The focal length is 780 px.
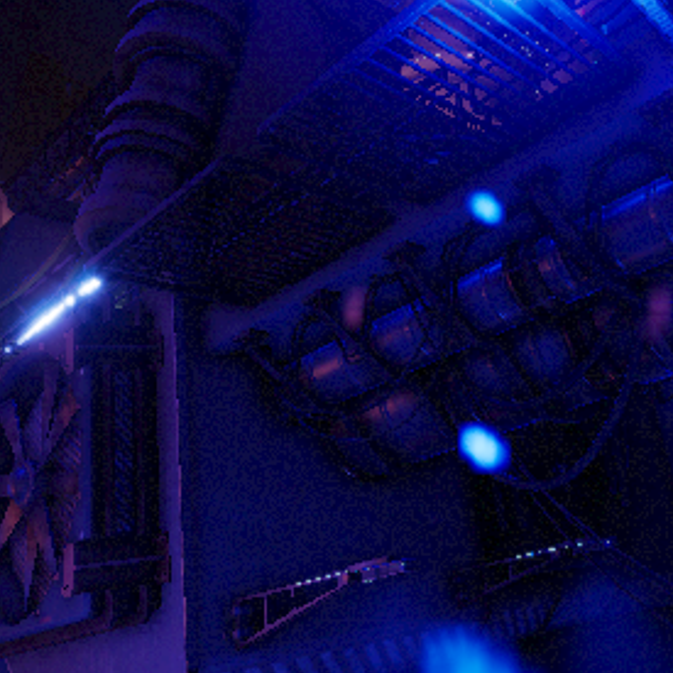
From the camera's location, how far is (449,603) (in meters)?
13.3

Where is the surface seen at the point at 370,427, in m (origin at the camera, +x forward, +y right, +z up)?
(12.09, 0.62, -1.36)

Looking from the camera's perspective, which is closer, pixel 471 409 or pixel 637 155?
pixel 637 155

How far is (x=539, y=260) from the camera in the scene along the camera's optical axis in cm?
873

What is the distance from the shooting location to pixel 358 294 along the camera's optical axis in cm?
1058

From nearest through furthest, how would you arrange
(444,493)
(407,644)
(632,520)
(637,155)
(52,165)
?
(637,155), (407,644), (444,493), (632,520), (52,165)

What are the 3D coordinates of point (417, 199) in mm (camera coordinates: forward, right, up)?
(8713, 959, 1550)

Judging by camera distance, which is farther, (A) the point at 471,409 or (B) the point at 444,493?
(B) the point at 444,493

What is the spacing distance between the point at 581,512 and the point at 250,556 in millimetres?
9613

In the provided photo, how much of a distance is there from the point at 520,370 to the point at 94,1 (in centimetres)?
8596

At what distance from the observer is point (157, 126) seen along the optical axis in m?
19.3

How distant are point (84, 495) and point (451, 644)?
678cm

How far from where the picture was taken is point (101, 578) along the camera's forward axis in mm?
10623

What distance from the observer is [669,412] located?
2135 centimetres

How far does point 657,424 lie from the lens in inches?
809

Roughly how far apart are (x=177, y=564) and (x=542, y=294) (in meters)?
5.78

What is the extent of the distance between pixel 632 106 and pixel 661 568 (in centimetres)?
1602

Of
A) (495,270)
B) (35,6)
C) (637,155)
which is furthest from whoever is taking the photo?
(35,6)

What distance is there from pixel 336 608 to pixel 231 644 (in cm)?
180

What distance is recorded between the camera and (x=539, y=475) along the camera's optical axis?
17.5m

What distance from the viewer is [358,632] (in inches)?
470

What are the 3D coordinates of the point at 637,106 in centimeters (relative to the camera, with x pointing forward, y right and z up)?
(682, 281, 215)

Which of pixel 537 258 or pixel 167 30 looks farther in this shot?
pixel 167 30
